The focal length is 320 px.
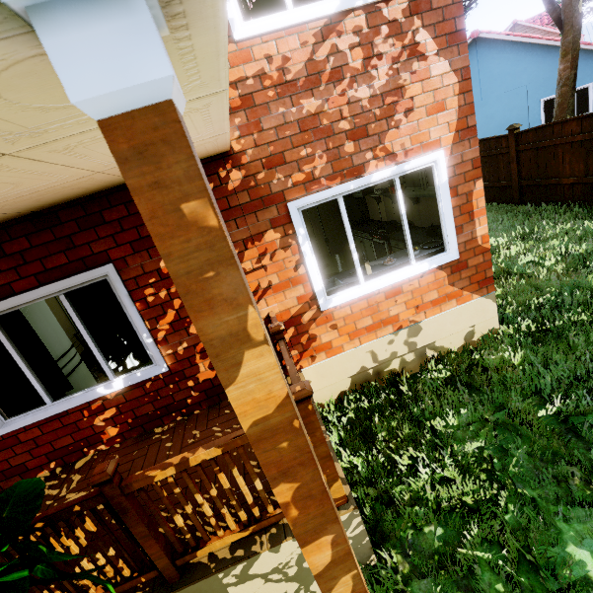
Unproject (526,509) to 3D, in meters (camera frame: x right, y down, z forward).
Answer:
(1.95, 1.80, 2.69)

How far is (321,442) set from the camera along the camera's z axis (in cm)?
222

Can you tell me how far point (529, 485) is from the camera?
112 inches

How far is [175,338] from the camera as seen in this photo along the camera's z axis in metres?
3.80

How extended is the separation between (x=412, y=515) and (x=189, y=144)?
134 inches

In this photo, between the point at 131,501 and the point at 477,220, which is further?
the point at 477,220

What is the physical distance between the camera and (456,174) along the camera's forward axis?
12.7 ft

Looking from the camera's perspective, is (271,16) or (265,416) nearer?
(265,416)

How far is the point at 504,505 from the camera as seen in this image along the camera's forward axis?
8.98 feet

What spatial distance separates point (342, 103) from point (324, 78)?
309mm

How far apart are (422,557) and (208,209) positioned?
325cm

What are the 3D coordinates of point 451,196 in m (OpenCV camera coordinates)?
(1.97, -1.27, 3.95)

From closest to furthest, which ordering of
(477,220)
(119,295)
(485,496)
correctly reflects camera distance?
(485,496)
(119,295)
(477,220)

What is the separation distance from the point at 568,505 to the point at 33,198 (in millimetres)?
4847

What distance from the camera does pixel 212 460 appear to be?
2.12 metres

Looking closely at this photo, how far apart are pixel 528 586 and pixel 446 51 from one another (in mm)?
4924

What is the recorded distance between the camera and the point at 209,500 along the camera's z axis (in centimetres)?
285

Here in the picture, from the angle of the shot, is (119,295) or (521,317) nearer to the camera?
(119,295)

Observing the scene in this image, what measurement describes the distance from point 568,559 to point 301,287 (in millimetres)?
3196

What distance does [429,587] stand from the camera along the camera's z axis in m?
2.45

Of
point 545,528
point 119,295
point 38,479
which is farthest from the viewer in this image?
point 119,295

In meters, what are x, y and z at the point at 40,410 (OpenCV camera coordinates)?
(-2.96, 1.32, 3.74)

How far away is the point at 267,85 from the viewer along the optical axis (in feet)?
10.5
